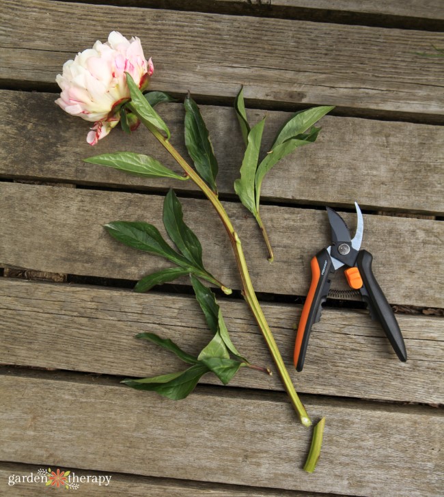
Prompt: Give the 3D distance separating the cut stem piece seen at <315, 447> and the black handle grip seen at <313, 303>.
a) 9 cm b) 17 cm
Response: b) 17 cm

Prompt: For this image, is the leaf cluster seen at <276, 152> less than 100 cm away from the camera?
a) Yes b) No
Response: a) Yes

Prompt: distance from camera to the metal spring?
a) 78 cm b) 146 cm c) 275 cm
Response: a) 78 cm

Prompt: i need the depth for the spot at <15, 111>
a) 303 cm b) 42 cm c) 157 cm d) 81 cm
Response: d) 81 cm

